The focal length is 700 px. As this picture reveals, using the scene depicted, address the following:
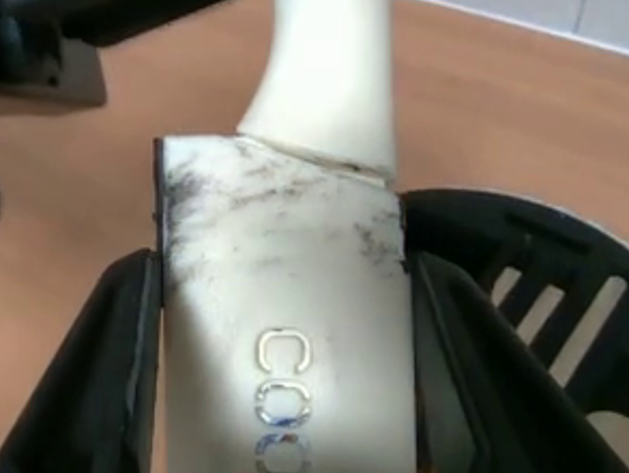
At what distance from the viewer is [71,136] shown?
67.8 centimetres

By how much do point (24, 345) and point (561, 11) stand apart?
578mm

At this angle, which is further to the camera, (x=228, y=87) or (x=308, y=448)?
(x=228, y=87)

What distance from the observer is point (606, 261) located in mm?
256

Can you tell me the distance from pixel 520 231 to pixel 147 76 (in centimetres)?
57.0

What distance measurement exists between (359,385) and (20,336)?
0.456 meters

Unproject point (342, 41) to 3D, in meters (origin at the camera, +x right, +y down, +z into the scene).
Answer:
(0.004, -0.033, 0.125)

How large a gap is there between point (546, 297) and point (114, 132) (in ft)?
1.726

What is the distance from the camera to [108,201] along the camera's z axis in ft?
1.992

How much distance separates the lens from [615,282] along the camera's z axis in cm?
25.0

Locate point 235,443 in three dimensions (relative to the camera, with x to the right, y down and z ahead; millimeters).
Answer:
(-13, 33, 108)

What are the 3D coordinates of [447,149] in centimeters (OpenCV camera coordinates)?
(11.1, -7.4, 62.4)

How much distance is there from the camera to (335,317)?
0.114m

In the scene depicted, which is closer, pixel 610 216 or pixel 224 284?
pixel 224 284

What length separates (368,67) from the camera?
12.6 centimetres

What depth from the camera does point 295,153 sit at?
122 millimetres

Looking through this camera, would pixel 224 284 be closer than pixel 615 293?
Yes

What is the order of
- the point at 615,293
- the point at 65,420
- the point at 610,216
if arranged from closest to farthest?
the point at 65,420 < the point at 615,293 < the point at 610,216

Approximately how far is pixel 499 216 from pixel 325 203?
168 millimetres

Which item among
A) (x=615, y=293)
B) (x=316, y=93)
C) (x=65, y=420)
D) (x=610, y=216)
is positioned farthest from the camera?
(x=610, y=216)

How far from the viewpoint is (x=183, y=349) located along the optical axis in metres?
0.113

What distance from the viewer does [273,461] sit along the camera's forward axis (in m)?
0.107

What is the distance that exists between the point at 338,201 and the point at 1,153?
24.74 inches
